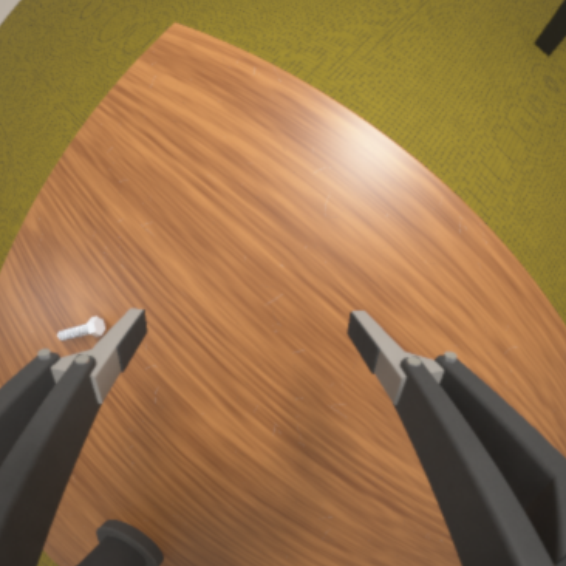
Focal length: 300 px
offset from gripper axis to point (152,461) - 9.0 centimeters left, 18.9 centimeters down
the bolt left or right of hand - left
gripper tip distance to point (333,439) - 14.8 centimeters
